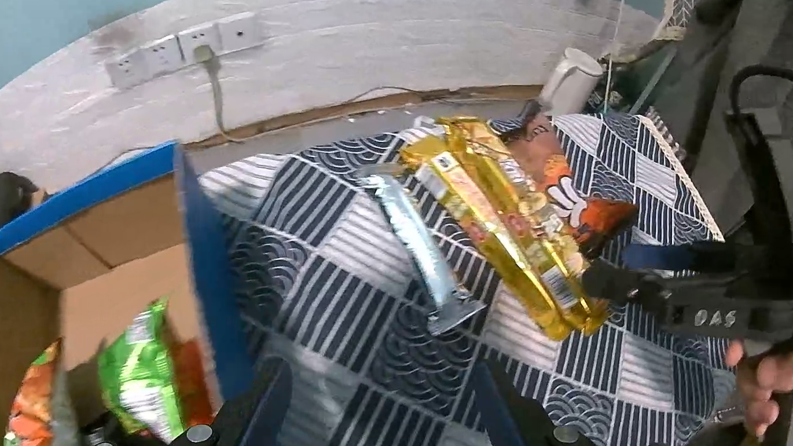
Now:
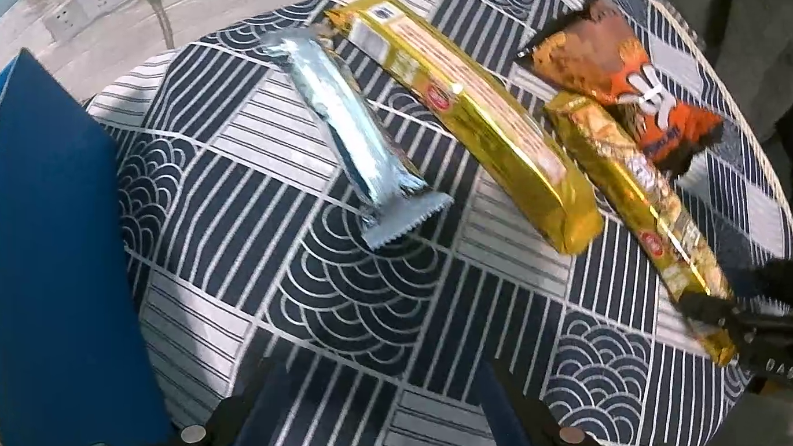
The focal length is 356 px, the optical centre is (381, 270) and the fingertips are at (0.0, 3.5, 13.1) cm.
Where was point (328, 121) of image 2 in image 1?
[408, 247]
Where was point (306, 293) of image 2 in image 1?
[391, 362]
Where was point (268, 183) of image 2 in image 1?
[364, 285]
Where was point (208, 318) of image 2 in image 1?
[324, 374]
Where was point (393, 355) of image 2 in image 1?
[444, 403]
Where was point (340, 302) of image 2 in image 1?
[412, 368]
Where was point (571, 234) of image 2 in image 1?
[558, 327]
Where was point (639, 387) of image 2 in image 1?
[604, 430]
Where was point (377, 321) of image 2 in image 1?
[434, 381]
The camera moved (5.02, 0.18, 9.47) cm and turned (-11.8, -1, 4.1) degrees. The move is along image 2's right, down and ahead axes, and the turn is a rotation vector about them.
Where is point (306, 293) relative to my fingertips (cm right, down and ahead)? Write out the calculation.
In image 1: (391, 362)
Lens distortion: small
With the camera's turn undone = (391, 362) rotated by (11.8, 1, -4.1) degrees = (401, 286)
Shift in x = 401 − 306 = 95 px
Pixels from centre = 401 − 381 = 20 px
Depth = (focal length × move right − pixels from centre × move ahead) / shift = (356 × 5.02 − 20 × 9.47) / 95 = (1787.12 − 189.4) / 95 = 1597.72 / 95 = 16.8 cm
Right of the camera = (x − centre x) × depth / focal length = (306 − 381) × 16.8 / 356 = -3.5 cm
Down from the camera = (y − centre y) × depth / focal length = (293 − 270) × 16.8 / 356 = 1.1 cm
From the fingertips = (right, down, depth) − fingertips = (-3.5, 1.1, 16.8) − (0.0, 3.5, 13.1) = (-3.5, -2.4, 3.7) cm
Between the fingers? no
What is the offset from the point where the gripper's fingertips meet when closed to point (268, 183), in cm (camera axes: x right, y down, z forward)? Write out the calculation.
In image 1: (364, 285)
Lens distortion: small
With the camera's turn undone = (364, 285) rotated by (11.8, 1, -4.1) degrees = (369, 212)
Shift in x = 369 − 268 = 101 px
Pixels from centre = 369 − 381 = -12 px
Depth = (focal length × move right − pixels from centre × move ahead) / shift = (356 × 5.02 − (-12) × 9.47) / 101 = (1787.12 − (-113.64)) / 101 = 1900.76 / 101 = 18.8 cm
Right of the camera ≈ -6.3 cm
Down from the camera ≈ -4.9 cm
From the fingertips = (right, down, depth) − fingertips = (-6.3, -4.9, 18.8) − (0.0, 3.5, 13.1) = (-6.3, -8.4, 5.7) cm
Between the fingers? no
